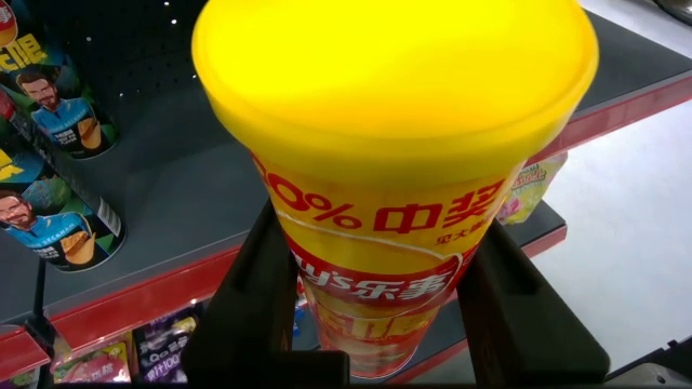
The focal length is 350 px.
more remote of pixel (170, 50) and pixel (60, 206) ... pixel (170, 50)
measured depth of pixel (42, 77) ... 34.1 centimetres
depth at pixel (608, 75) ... 48.3 centimetres
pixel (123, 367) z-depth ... 61.7 centimetres
